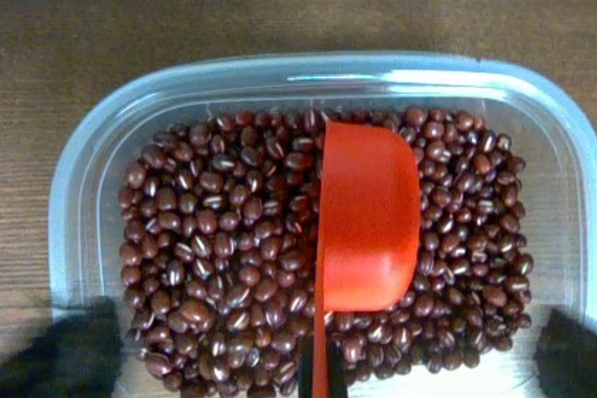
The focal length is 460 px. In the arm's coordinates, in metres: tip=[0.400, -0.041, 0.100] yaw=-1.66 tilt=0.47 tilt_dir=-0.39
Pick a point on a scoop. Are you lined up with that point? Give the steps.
Scoop: pixel (370, 172)
Spot straight below the gripper: (309, 266)
Gap right in the image ~ 0.017 m
Gap up in the image ~ 0.031 m
Image right, in the arm's axes = (cos(yaw), sin(yaw)) = (cos(-1.66), sin(-1.66)) = (-0.089, -0.996)
Image up, in the arm's axes = (-sin(yaw), cos(yaw)) = (0.996, -0.089)
Move = gap right * image right + gap up * image up = 0.017 * (-0.089, -0.996) + 0.031 * (0.996, -0.089) = (0.029, -0.020) m
Target = tip + move = (0.400, -0.041) + (0.029, -0.020) = (0.429, -0.061) m
Length of the move = sqrt(0.029**2 + (-0.020)**2) = 0.035 m
Lined up (within 0.02 m)? 0.035 >= 0.02, so no
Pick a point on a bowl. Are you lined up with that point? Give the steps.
Bowl: pixel (331, 80)
Spot straight below the gripper: (309, 266)
Gap right in the image ~ 0.004 m
Gap up in the image ~ 0.057 m
Image right, in the arm's axes = (cos(yaw), sin(yaw)) = (cos(-1.66), sin(-1.66)) = (-0.089, -0.996)
Image up, in the arm's axes = (-sin(yaw), cos(yaw)) = (0.996, -0.089)
Move = gap right * image right + gap up * image up = 0.004 * (-0.089, -0.996) + 0.057 * (0.996, -0.089) = (0.056, -0.009) m
Target = tip + move = (0.400, -0.041) + (0.056, -0.009) = (0.456, -0.050) m
Length of the move = sqrt(0.056**2 + (-0.009)**2) = 0.057 m
Lined up (within 0.02 m)? 0.057 >= 0.02, so no
